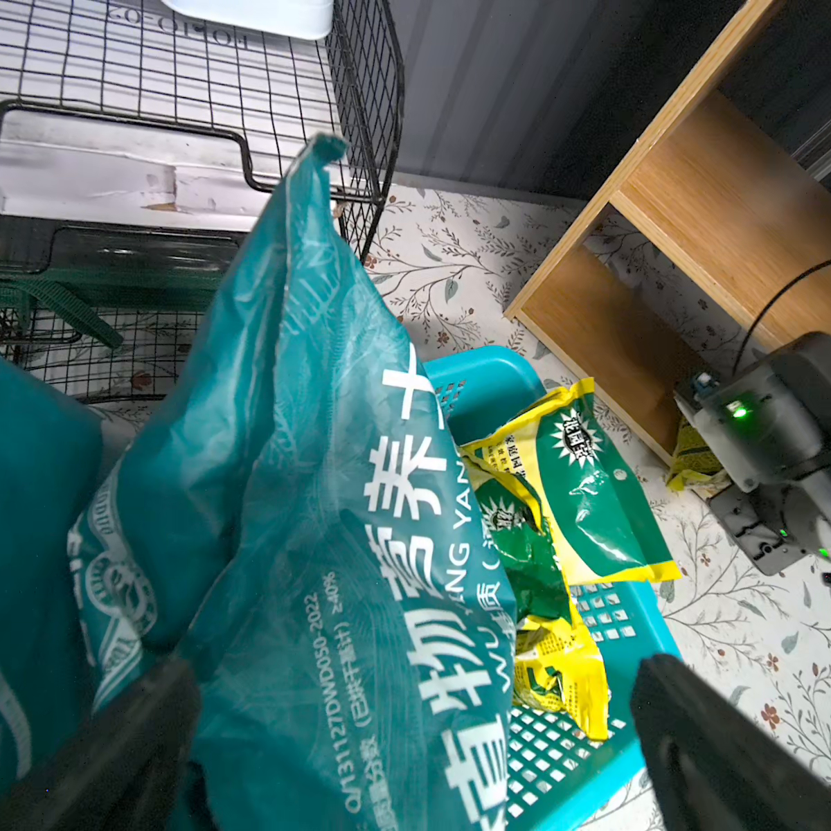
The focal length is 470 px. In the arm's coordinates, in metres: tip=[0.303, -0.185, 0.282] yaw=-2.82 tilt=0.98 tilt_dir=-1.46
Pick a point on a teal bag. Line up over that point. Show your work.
Teal bag: at (343, 714)
Going straight down, the gripper lands at: (366, 676)
Gap right in the picture ≈ -0.006 m
Gap up in the picture ≈ -0.009 m
Picture right, in the arm's axes = (cos(yaw), sin(yaw)) = (cos(-2.82), sin(-2.82)) = (-0.949, -0.316)
Picture up, in the arm's axes = (-sin(yaw), cos(yaw)) = (0.316, -0.949)
Move = gap right × picture right + gap up × picture up = -0.006 × (-0.949, -0.316) + (-0.009) × (0.316, -0.949) = (0.003, 0.010) m
Goal = tip + move = (0.303, -0.185) + (0.003, 0.010) = (0.306, -0.175) m
Length of the move = √(0.003² + 0.010²) = 0.010 m
Already lined up (within 0.02 m)? 0.010 < 0.02, so yes
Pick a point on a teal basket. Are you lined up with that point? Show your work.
Teal basket: at (569, 771)
Going straight down, the gripper lands at: (366, 676)
Gap right in the picture ≈ 0.154 m
Gap up in the picture ≈ -0.048 m
Picture right, in the arm's axes = (cos(yaw), sin(yaw)) = (cos(-2.82), sin(-2.82)) = (-0.949, -0.316)
Picture up, in the arm's axes = (-sin(yaw), cos(yaw)) = (0.316, -0.949)
Move = gap right × picture right + gap up × picture up = 0.154 × (-0.949, -0.316) + (-0.048) × (0.316, -0.949) = (-0.161, -0.003) m
Goal = tip + move = (0.303, -0.185) + (-0.161, -0.003) = (0.142, -0.188) m
Length of the move = √((-0.161)² + (-0.003)²) = 0.161 m
Lined up (within 0.02 m)? 0.161 ≥ 0.02, so no
